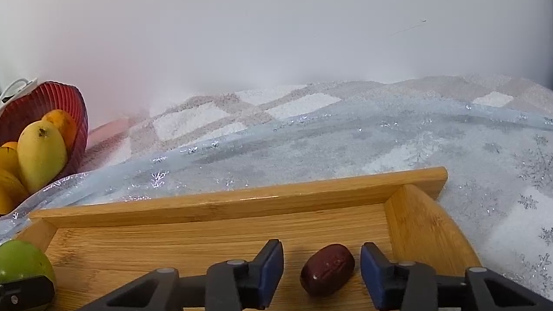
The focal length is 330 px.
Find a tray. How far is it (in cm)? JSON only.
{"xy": [98, 248], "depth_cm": 20.7}
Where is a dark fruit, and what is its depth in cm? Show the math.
Position in the image: (327, 269)
Edge pixels: (303, 287), (351, 254)
Size in the image = √((351 − 303)² + (287 − 254)²) = 58 px
Physical size ≈ 3.0 cm
Depth = focal length × physical size / size in the image = 330 × 3.0 / 58 = 17.1 cm
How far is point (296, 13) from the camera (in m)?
0.419
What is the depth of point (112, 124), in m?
0.469
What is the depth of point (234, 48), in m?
0.449
